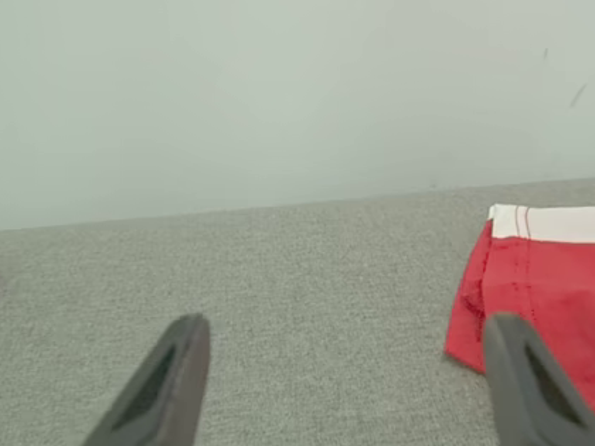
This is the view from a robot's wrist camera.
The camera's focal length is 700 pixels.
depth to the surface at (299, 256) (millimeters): 332
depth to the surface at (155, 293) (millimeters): 311
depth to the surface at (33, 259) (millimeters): 358
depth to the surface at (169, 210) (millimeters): 554
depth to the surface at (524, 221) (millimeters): 320
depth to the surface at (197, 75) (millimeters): 511
